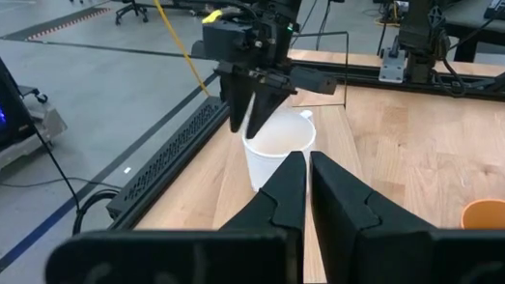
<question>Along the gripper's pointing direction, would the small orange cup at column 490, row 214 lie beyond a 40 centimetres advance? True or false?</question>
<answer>False</answer>
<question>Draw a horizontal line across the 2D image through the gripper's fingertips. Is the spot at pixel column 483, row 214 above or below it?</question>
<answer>Below</answer>
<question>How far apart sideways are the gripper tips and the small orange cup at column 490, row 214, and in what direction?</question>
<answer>Right: 20.6 centimetres</answer>
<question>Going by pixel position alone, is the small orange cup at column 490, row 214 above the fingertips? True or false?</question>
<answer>False</answer>
